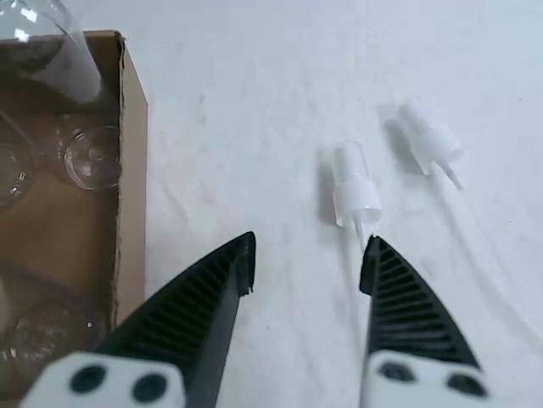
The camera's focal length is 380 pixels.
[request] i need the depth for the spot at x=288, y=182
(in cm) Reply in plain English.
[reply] From the viewpoint of this photo, the spot at x=288, y=182 is 20.6 cm away.
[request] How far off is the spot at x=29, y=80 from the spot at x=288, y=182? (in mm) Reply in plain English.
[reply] A string stretched from the spot at x=288, y=182 to the spot at x=29, y=80 would measure 122 mm.
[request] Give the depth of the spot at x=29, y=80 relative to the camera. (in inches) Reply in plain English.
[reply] The spot at x=29, y=80 is at a depth of 5.2 in.
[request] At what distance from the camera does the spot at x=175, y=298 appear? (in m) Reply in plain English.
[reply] The z-distance from the camera to the spot at x=175, y=298 is 0.099 m.
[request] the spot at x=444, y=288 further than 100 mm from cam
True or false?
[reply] true
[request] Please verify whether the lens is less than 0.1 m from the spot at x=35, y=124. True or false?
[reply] false
